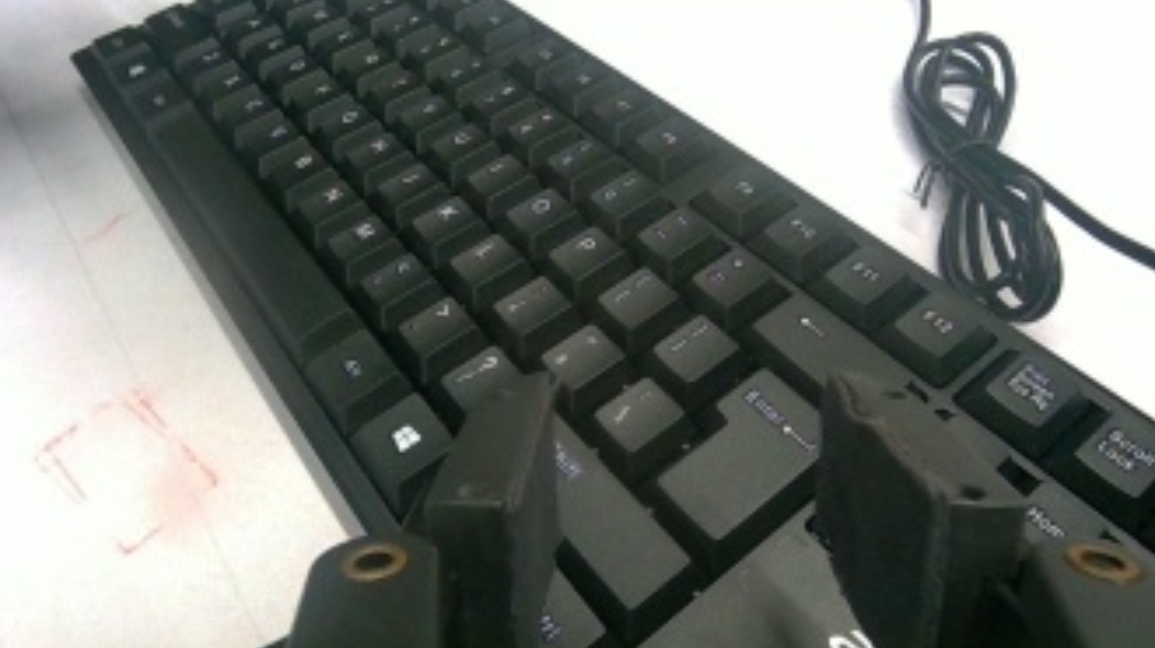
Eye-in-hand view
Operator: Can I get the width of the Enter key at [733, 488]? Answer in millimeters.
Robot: 20
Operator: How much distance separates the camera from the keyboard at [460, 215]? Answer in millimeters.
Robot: 187
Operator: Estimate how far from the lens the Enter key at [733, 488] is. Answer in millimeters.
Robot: 137
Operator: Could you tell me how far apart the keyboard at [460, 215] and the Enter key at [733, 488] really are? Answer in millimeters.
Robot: 99
